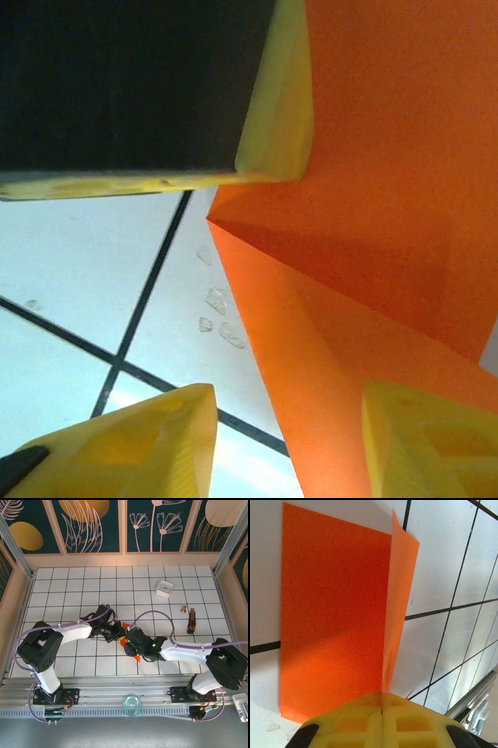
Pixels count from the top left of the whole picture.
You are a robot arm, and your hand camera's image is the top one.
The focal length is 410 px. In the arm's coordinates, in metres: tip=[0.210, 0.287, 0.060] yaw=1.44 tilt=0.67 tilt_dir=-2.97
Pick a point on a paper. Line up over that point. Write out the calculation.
Paper: at (414, 176)
Spot straight below the gripper: (313, 381)
Error right in the image ≈ 0.035 m
Error up in the image ≈ 0.065 m
Image right, in the arm's axes = (cos(yaw), sin(yaw)) = (cos(1.44), sin(1.44)) = (0.130, 0.991)
Image up, in the arm's axes = (-sin(yaw), cos(yaw)) = (-0.991, 0.130)
Move = error right × image right + error up × image up = 0.035 × (0.130, 0.991) + 0.065 × (-0.991, 0.130) = (-0.060, 0.043) m
Goal = tip + move = (0.210, 0.287) + (-0.060, 0.043) = (0.150, 0.330) m
Distance to move = √((-0.060)² + 0.043²) = 0.074 m
Lined up before moving (within 0.02 m)? 0.074 ≥ 0.02, so no
